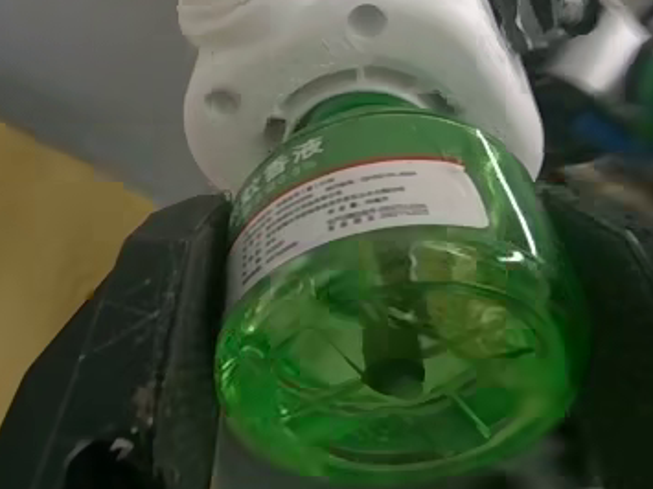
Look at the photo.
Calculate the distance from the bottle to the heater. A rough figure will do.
0.04 m
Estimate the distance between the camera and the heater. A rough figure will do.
0.10 m
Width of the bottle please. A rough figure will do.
0.03 m
